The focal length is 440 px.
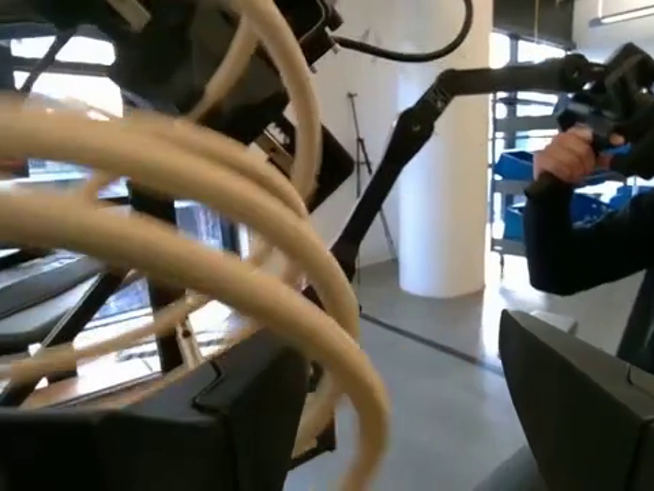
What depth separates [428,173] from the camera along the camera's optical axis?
312.6 cm

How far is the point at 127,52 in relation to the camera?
0.232m

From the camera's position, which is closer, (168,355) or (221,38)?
(221,38)

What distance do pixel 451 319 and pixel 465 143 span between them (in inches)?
48.20

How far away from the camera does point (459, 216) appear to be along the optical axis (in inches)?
123.59

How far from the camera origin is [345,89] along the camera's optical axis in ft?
11.693

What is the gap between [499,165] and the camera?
3511 millimetres

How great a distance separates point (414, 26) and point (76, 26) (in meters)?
3.140

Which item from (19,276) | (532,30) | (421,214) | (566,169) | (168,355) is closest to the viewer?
(566,169)

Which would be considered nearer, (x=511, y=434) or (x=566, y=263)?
(x=566, y=263)

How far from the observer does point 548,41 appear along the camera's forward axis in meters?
3.875

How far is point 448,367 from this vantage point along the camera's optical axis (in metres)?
2.307

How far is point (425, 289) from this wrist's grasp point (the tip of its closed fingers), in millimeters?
3345

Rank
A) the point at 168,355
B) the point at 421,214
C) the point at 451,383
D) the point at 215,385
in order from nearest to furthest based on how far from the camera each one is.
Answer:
1. the point at 215,385
2. the point at 168,355
3. the point at 451,383
4. the point at 421,214

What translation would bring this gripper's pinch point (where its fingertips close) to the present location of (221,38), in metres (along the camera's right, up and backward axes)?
(-0.073, 0.126, -0.122)

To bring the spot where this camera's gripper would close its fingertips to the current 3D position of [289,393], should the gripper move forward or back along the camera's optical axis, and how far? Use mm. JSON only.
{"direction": "back", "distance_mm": 22}

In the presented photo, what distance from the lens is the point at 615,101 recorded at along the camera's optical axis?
47.6cm

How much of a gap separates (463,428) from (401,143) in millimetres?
1538

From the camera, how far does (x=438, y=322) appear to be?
2.918 metres

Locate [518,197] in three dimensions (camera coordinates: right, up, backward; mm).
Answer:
(1517, 383, -3375)

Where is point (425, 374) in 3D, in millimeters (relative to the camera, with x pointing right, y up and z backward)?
(518, -673, -2260)

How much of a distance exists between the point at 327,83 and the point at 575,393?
12.029 ft

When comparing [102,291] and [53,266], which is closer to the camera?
[102,291]

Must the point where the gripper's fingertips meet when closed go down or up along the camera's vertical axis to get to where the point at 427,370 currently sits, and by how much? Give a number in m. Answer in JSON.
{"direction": "down", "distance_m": 0.645}

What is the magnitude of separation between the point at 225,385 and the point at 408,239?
338.6 centimetres

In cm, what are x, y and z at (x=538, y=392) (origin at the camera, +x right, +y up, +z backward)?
(4.1, -2.9, -8.2)

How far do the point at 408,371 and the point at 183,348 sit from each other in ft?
6.271
